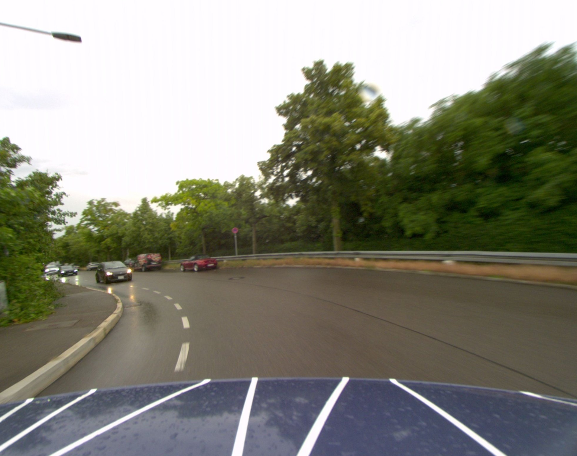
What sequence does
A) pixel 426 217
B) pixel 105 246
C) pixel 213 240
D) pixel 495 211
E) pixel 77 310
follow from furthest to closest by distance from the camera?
pixel 105 246
pixel 213 240
pixel 426 217
pixel 495 211
pixel 77 310

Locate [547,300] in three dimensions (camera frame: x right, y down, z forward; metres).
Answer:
(5.62, 1.61, 6.62)

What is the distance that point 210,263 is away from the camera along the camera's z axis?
20.0 meters

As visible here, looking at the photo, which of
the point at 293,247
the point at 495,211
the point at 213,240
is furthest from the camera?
the point at 213,240

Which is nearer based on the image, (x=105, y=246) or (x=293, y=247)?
(x=293, y=247)

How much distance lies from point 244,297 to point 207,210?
14122mm

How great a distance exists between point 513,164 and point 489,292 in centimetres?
701

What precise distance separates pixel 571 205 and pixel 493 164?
10.8ft

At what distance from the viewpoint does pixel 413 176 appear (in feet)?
48.8

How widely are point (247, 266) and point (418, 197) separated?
441 inches

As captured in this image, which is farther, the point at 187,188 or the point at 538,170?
the point at 187,188

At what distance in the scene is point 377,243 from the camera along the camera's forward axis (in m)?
17.1

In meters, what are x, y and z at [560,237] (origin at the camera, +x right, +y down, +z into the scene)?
(8.37, 0.35, 9.56)

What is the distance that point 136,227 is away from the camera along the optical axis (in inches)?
1289

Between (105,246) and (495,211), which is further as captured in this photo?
(105,246)

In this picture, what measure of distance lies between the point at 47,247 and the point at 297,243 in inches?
654

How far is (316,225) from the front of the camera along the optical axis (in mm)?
20463

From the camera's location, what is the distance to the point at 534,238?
33.5 feet

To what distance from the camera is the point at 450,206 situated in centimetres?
1372

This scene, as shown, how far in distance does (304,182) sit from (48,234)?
12647 mm

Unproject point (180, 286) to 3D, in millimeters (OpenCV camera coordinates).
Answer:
(-5325, 2850, 12480)

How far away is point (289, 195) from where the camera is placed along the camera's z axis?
16.7 metres

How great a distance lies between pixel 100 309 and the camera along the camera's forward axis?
7565 mm
